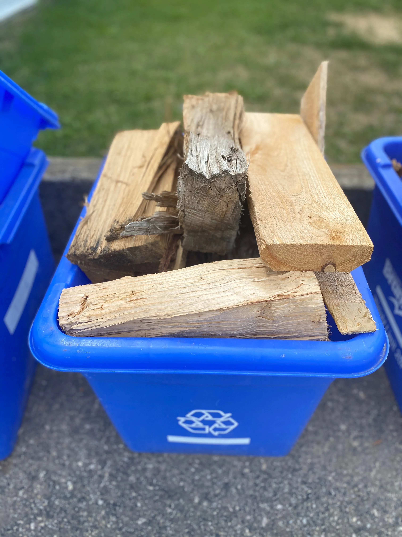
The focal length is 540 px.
The split log at [199, 305] closer than 36 cm to the lens?
no
ok so the point at [250, 350] and the point at [399, 188], which one is further away from the camera in this shot
The point at [399, 188] is farther.
What's the distance to the bin rim at [200, 349] from the camera position?
I'd say 64.7 cm.
In this image, is the blue plastic bin at [206, 379] over 30 cm away from the camera?
yes
